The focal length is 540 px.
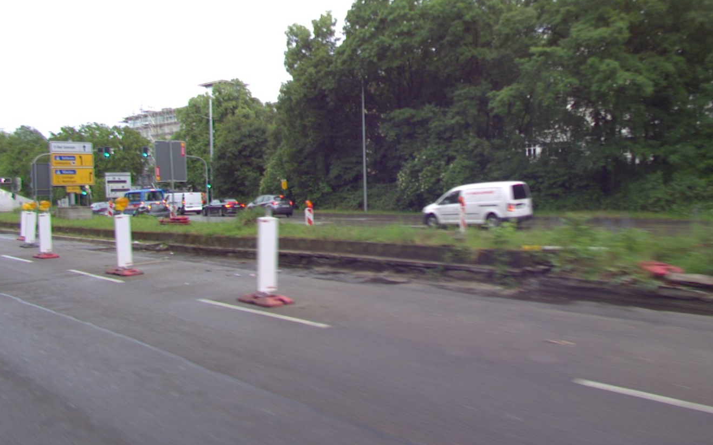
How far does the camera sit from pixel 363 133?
41.0 m

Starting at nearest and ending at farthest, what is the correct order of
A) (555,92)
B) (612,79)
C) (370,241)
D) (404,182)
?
(370,241) → (612,79) → (555,92) → (404,182)

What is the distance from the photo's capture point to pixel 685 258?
8108 mm

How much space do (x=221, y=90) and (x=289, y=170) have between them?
39306mm

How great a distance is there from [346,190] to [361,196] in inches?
111

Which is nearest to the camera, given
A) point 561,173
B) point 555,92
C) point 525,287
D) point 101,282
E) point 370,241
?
point 525,287

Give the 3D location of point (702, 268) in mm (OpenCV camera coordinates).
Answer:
(4963, 642, 7394)

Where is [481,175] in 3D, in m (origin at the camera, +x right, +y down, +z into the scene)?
(7.96, -2.93, 33.63)

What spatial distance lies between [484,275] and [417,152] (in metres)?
29.3

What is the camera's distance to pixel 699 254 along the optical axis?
8078mm

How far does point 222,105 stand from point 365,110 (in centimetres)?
3988

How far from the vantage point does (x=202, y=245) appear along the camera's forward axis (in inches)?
687

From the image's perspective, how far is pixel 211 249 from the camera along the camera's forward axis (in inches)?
663

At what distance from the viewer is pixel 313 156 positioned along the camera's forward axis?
4647 cm

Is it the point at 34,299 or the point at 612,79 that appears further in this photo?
the point at 612,79

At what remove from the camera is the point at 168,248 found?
60.9ft

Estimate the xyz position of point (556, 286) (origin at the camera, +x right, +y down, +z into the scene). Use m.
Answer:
(3.26, 1.02, 8.63)

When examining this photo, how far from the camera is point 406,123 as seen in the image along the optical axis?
41019mm

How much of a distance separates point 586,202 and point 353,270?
21049 mm

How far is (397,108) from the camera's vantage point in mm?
43322

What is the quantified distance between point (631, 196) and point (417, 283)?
20.8m

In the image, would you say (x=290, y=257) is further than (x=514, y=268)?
Yes

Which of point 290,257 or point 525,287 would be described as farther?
point 290,257
